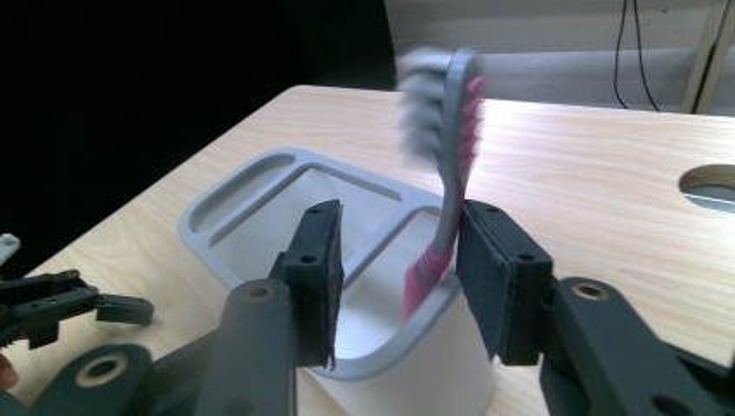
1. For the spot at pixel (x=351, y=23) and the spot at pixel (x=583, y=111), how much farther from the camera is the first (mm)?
About 826mm.
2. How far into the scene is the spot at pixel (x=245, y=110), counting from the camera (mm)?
About 1292mm.
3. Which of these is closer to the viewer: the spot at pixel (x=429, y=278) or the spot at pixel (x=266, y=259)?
The spot at pixel (x=429, y=278).
